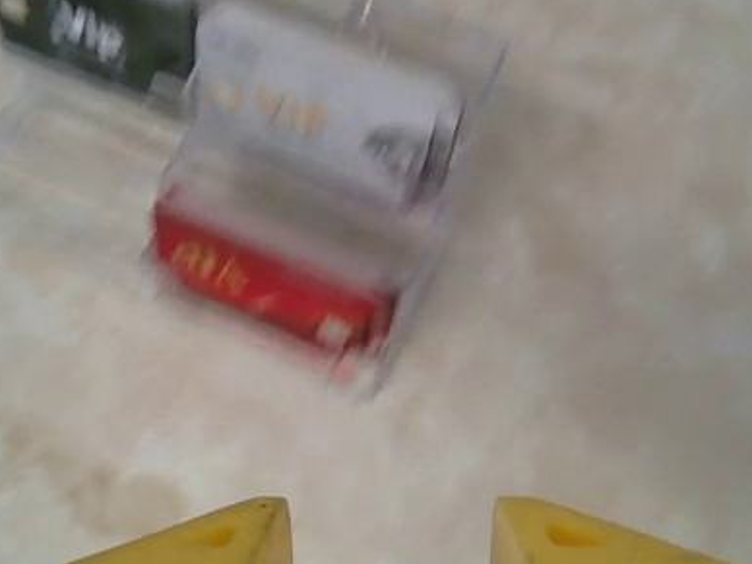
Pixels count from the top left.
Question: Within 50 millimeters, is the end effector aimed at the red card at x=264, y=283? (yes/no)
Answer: No

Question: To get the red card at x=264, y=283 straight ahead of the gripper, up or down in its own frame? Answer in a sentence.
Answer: In the gripper's own frame, the vertical direction toward the red card at x=264, y=283 is down.

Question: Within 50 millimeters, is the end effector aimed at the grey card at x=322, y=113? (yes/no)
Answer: Yes

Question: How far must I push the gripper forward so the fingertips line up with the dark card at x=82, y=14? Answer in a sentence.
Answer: The gripper's remaining advance to be level with the dark card at x=82, y=14 is 207 millimeters.

